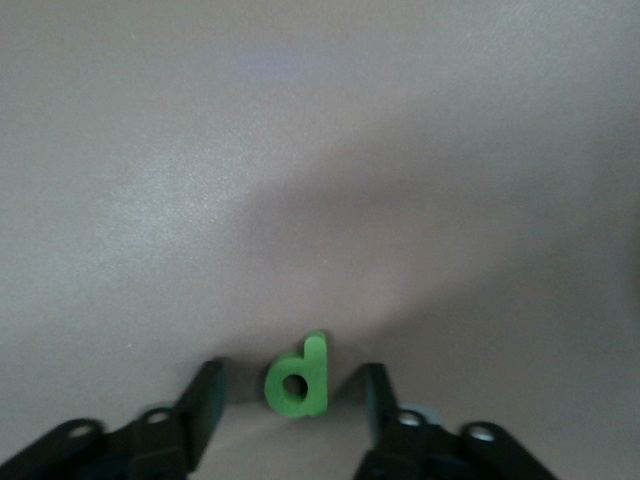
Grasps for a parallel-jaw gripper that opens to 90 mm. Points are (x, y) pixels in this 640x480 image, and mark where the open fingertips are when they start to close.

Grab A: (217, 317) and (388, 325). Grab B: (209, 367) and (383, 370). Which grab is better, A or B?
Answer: B

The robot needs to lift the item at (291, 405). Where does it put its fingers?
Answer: [[240, 371], [352, 372]]

